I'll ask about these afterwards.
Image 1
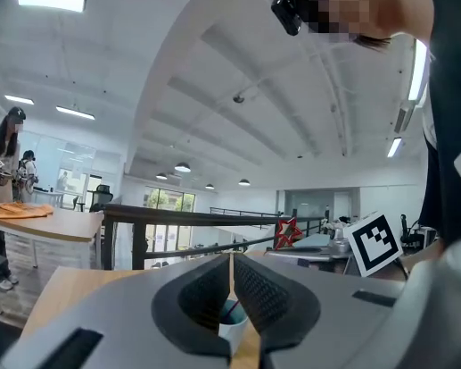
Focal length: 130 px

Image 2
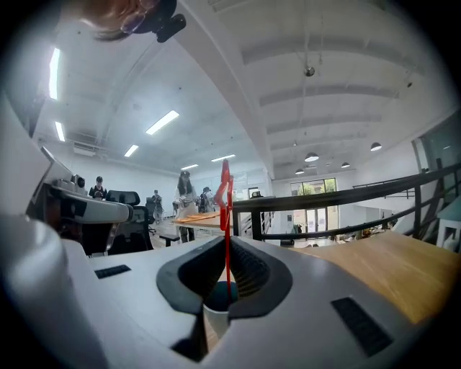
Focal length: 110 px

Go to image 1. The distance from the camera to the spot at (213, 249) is 3 ft.
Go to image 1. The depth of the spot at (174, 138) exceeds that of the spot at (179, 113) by 5 ft.
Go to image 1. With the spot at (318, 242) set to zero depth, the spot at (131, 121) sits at 8 ft.
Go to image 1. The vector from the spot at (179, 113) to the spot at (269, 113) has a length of 9 ft.
